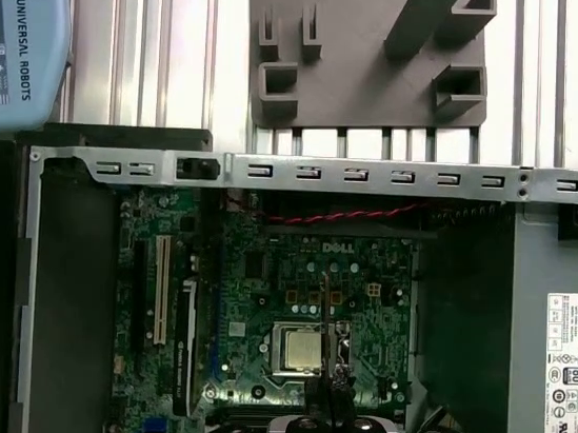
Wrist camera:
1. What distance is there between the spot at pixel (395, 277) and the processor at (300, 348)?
9.8 cm
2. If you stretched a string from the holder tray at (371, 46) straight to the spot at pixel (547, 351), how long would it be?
27.6 cm
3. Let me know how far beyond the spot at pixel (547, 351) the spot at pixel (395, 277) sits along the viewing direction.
14.3 cm
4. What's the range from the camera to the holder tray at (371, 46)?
36.5 cm
